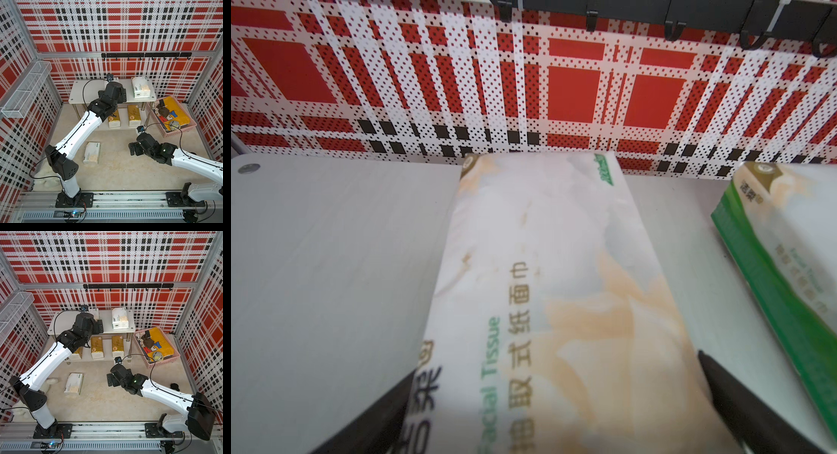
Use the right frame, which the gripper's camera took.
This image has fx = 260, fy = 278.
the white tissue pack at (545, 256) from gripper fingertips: 4.0 cm
